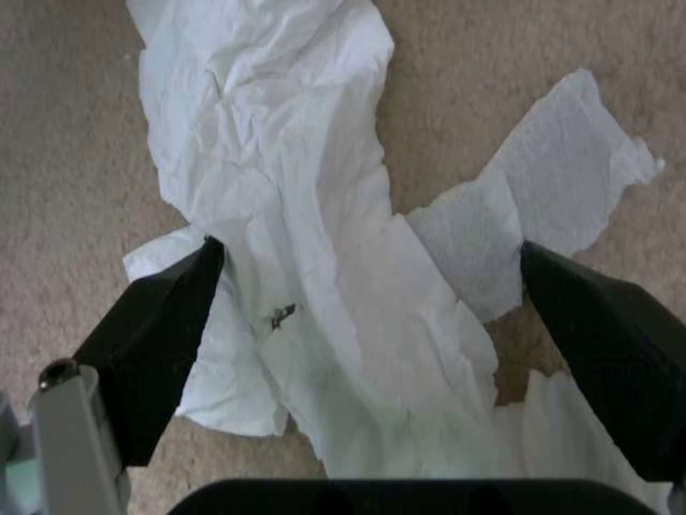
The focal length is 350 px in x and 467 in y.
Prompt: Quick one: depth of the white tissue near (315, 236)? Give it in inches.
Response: About 4.7 in from the camera.

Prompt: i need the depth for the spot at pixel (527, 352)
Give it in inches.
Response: The spot at pixel (527, 352) sits about 5.0 in away.

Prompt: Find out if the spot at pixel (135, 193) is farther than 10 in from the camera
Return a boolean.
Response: False

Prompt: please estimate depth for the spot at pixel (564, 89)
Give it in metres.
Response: Approximately 0.123 m.

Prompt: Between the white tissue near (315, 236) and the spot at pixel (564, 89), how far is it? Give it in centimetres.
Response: That's roughly 9.7 cm.

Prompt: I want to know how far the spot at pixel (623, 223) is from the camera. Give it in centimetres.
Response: Its depth is about 12.5 cm.

